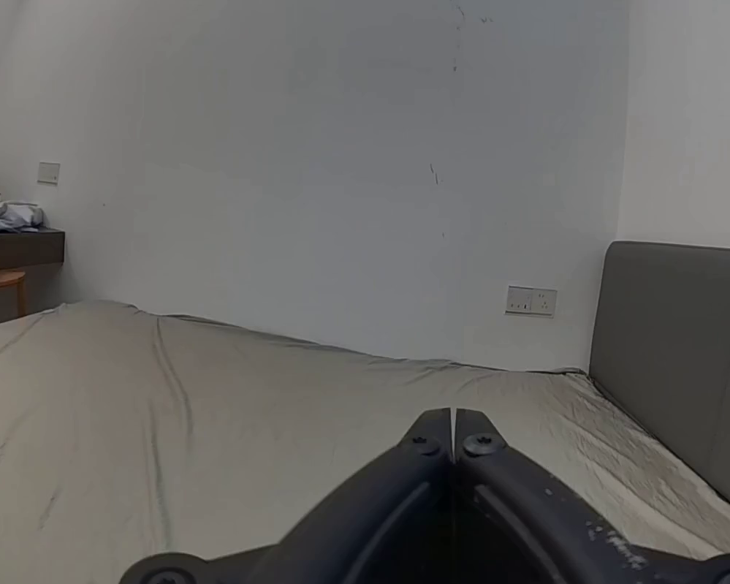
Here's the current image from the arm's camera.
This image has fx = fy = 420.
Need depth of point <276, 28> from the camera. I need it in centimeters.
About 135.7 centimeters.
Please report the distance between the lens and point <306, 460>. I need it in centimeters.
The depth is 78.4 centimeters.
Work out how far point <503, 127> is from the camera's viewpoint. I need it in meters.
1.283 meters from the camera.
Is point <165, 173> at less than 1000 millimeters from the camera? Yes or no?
No.
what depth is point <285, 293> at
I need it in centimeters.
The depth is 149.4 centimeters.
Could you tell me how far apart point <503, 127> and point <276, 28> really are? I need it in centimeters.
~94.5 centimeters
